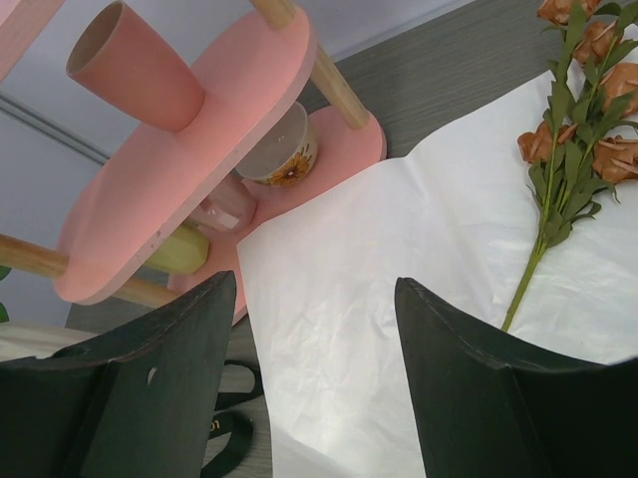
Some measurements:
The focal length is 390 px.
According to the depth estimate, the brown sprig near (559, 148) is 0.349 m from the camera.
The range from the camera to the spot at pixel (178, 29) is 0.620 m.
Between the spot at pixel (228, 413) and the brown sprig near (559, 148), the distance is 0.451 m.
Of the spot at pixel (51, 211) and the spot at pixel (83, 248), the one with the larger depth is the spot at pixel (51, 211).
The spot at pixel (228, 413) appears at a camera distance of 0.464 m.
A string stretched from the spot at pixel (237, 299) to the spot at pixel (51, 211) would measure 0.600 m.
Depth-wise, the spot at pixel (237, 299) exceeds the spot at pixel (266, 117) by 0.162 m.
